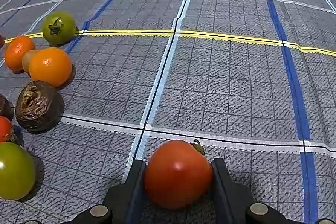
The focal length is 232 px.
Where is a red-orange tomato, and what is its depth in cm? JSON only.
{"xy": [177, 173], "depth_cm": 9.9}
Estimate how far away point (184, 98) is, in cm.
16.2
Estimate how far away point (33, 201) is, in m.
0.117
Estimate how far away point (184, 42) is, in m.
0.204
